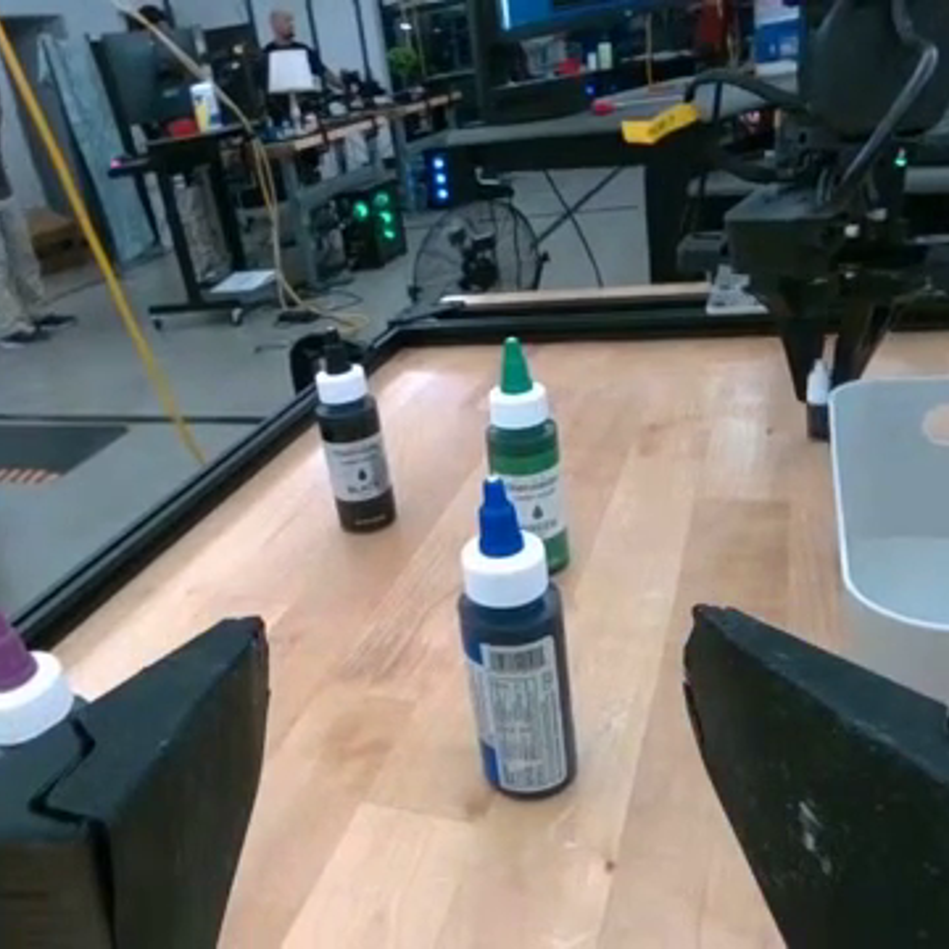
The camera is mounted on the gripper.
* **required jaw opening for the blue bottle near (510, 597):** 3.2 cm
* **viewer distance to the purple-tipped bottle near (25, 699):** 25.2 cm
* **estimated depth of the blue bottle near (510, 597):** 27.3 cm
